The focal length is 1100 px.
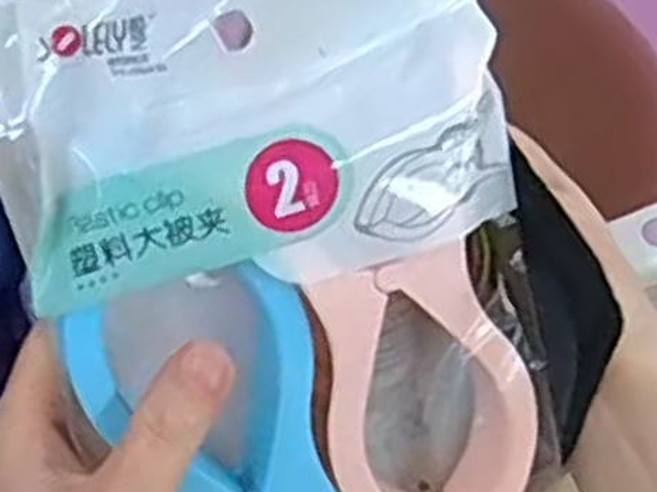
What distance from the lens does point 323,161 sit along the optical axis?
276 mm

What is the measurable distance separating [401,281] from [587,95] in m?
0.431

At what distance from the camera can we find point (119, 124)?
0.893 ft

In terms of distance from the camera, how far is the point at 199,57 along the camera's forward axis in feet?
0.873

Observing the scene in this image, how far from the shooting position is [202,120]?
27.2 centimetres

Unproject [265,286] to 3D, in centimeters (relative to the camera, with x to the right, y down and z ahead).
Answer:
(-1.6, 1.1, 28.7)

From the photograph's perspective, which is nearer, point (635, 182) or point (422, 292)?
point (422, 292)

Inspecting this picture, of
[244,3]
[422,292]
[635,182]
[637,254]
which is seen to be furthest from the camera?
[635,182]

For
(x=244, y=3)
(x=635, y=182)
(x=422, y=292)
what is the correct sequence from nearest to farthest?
(x=244, y=3) < (x=422, y=292) < (x=635, y=182)

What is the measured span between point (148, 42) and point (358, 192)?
0.063 metres

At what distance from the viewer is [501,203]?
0.300 m

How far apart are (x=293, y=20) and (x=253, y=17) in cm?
1.2

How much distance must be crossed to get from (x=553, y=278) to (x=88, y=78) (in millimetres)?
135

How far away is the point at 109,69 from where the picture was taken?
269mm

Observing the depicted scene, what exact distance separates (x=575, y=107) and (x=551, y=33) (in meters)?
0.049

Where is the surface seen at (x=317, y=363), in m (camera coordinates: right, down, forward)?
(-0.003, 0.032, 0.300)

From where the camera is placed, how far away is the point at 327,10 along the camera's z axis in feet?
0.908

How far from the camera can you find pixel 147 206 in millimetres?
268

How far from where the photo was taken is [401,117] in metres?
0.279

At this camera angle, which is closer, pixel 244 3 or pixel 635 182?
pixel 244 3

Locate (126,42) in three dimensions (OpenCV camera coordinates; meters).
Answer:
(-0.049, -0.048, 0.267)

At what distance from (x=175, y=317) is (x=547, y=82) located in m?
0.428
